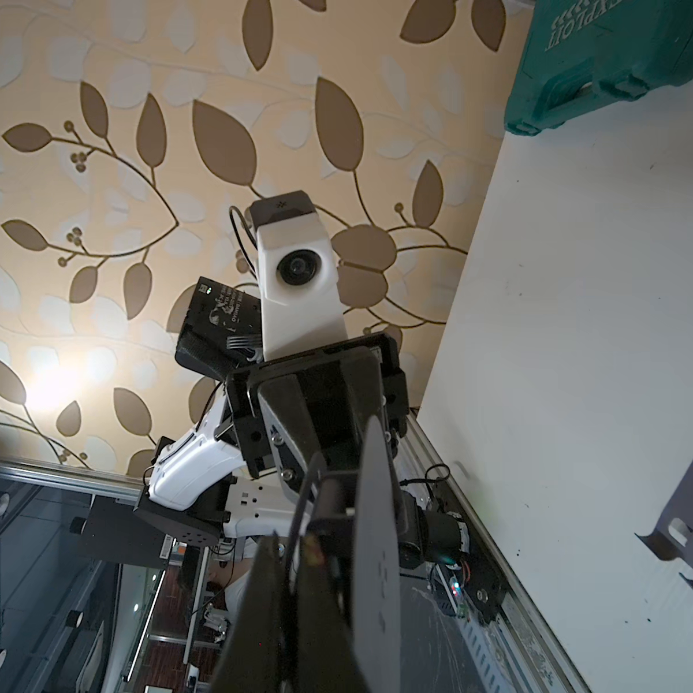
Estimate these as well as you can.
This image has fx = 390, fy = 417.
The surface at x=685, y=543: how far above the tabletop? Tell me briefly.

It's 1.6 cm up.

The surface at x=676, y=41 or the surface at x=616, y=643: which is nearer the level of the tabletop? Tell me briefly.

The surface at x=616, y=643 is lower.

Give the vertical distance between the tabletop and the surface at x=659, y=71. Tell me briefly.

It's 3.2 cm up.

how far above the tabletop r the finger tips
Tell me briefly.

I'd estimate 32.4 cm.

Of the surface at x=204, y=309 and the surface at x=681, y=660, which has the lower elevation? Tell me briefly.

It's the surface at x=681, y=660.

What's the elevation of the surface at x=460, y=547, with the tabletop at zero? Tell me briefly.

Its height is 3.0 cm.

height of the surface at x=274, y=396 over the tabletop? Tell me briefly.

Its height is 33.1 cm.

